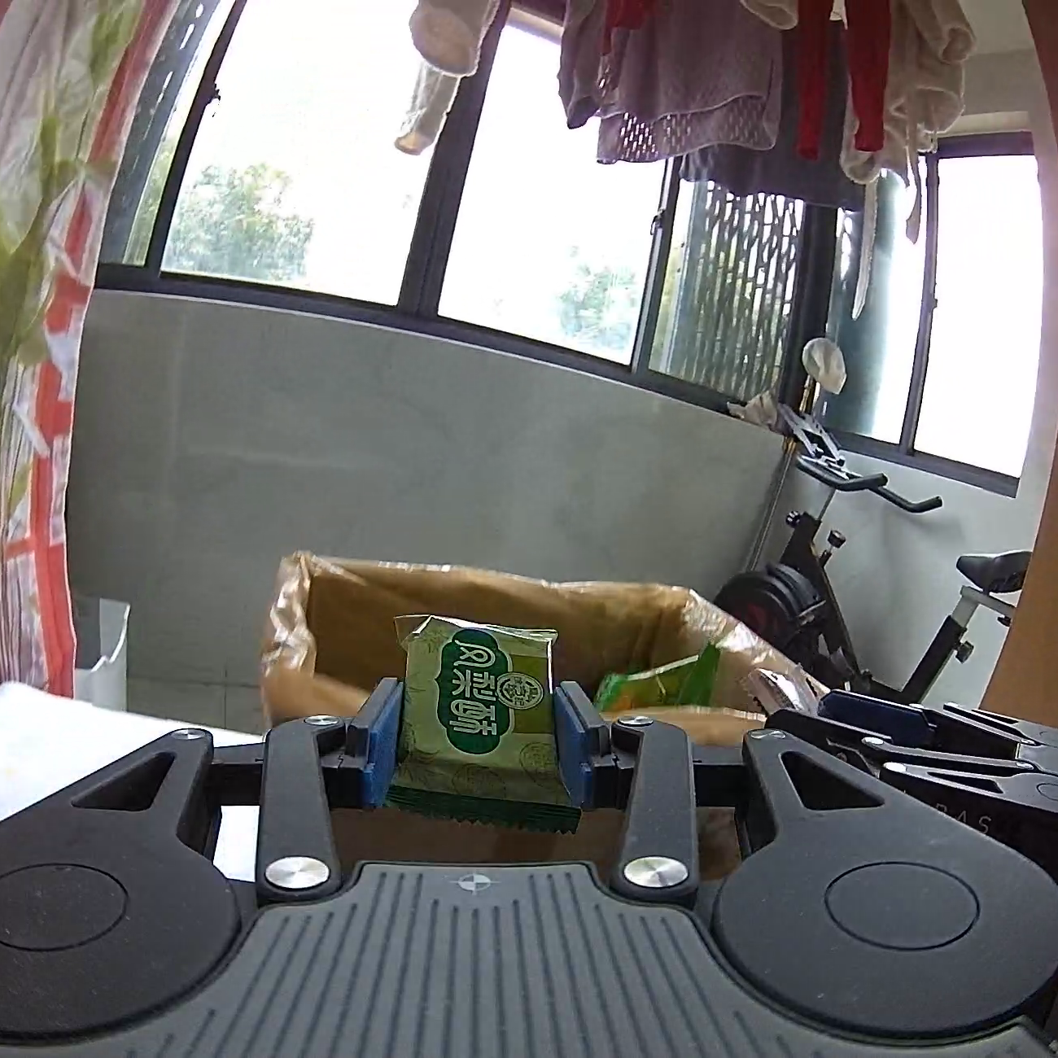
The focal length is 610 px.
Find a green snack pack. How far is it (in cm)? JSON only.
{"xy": [476, 754], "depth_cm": 13.6}
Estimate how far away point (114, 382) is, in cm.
125.2
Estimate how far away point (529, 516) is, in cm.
175.3
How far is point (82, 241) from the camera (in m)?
0.567
